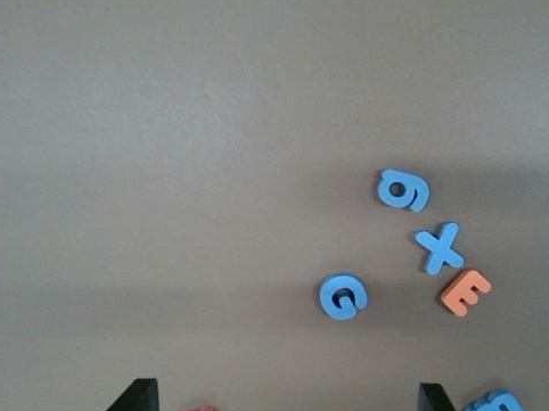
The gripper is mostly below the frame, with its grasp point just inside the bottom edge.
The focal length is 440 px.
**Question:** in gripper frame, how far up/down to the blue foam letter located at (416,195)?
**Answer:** Up by 3.1 in.

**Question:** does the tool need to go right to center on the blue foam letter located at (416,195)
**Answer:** Yes.

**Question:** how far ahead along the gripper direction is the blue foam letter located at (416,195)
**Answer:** ~5.6 in.

